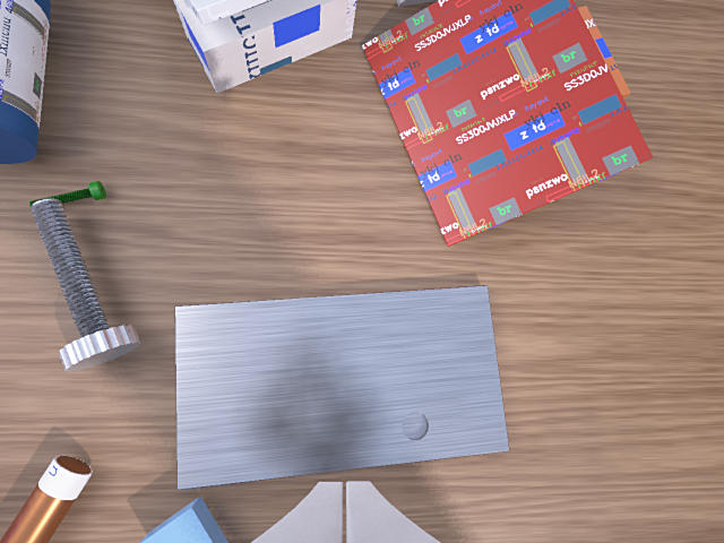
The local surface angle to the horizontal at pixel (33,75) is 87 degrees.
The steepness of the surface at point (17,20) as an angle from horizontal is 61 degrees.
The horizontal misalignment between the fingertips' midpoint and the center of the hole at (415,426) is 0.05 metres.
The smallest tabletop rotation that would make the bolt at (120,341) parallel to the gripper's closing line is 65 degrees.
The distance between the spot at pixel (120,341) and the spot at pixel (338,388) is 0.12 metres.
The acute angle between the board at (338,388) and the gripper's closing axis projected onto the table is 5 degrees.
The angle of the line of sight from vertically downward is 13 degrees.
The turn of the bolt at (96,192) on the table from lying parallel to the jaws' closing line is 17 degrees.
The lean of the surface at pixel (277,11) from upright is 90 degrees.
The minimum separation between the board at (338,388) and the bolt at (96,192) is 0.08 metres.
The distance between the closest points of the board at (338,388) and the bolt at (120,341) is 0.02 metres.
